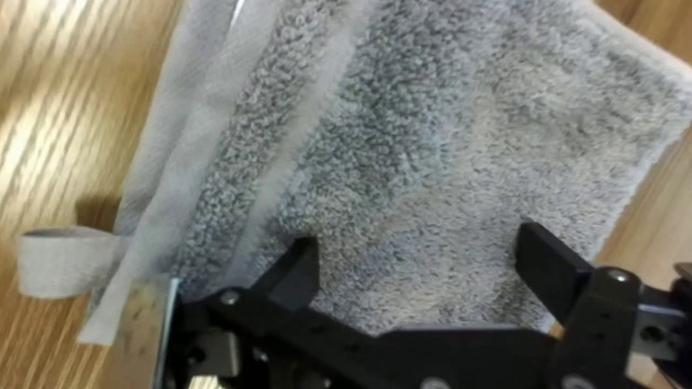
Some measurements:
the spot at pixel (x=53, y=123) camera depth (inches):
4.7
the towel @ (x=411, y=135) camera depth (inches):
5.7
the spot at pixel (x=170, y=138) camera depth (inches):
5.1
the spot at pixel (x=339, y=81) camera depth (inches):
5.3
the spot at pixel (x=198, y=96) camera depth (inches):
5.1
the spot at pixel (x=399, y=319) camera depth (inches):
6.6
